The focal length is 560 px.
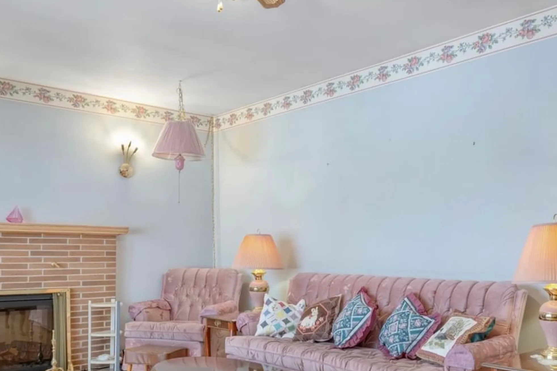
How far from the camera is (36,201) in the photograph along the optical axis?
5.20 metres

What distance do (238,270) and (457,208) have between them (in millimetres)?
2473

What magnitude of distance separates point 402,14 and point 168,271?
349cm

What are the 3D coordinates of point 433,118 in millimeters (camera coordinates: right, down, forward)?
(1101, -472, 3930)

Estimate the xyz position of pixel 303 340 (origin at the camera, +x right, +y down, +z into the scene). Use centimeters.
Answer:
(18, 105, 375)

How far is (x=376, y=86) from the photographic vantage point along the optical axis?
4.41m

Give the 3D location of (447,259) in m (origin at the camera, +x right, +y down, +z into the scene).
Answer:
(1.16, 0.50, 3.71)

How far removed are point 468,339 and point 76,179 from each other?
12.8ft

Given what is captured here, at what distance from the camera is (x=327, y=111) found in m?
4.86

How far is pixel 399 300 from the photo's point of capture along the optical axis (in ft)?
11.9

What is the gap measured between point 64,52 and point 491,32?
9.85ft

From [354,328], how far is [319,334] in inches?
11.9

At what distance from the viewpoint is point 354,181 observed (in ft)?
14.8

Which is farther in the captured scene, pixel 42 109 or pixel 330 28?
pixel 42 109

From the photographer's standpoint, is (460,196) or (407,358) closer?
(407,358)

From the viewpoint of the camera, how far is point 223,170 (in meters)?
6.13

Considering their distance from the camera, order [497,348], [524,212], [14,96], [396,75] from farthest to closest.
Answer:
[14,96] → [396,75] → [524,212] → [497,348]

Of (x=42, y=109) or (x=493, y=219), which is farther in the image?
(x=42, y=109)

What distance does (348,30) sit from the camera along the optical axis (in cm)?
376

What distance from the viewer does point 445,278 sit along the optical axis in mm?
3700

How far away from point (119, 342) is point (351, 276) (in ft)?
8.23

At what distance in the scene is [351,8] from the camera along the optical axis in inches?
135

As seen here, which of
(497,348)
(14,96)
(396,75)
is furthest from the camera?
(14,96)
